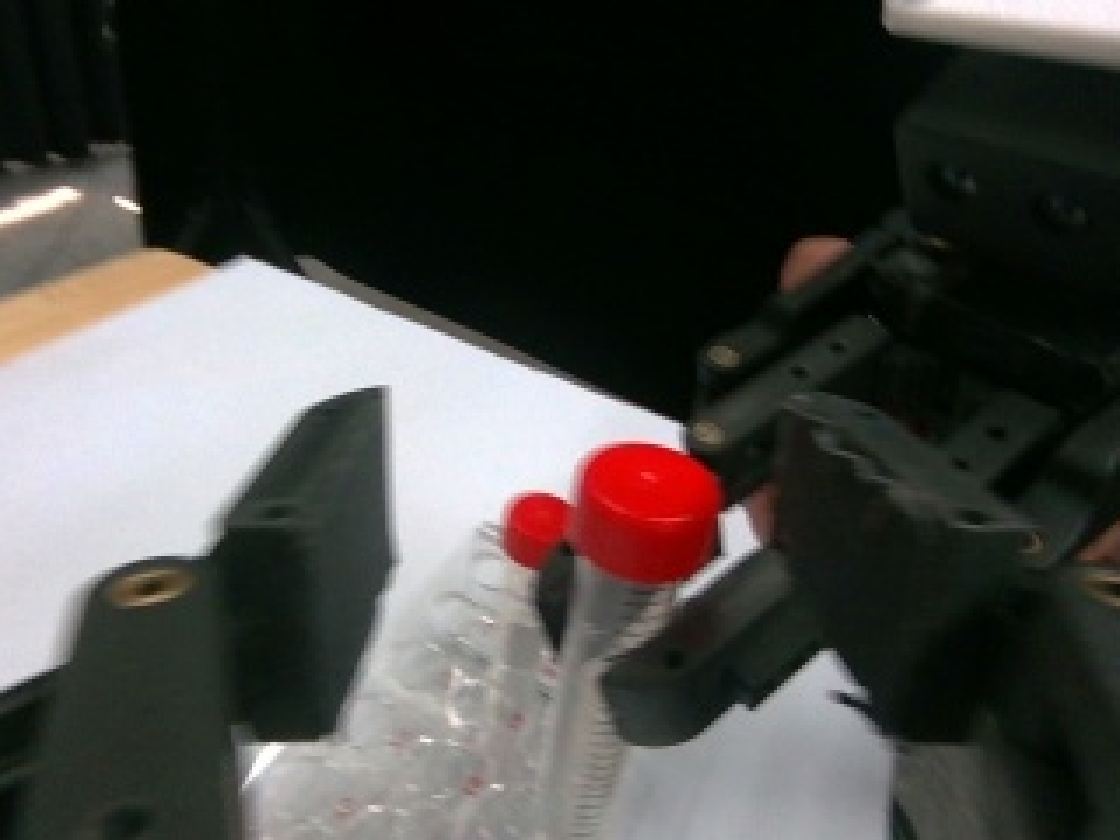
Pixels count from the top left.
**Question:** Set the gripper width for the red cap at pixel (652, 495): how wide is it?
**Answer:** 0.020 m

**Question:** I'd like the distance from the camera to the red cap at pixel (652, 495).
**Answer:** 0.110 m

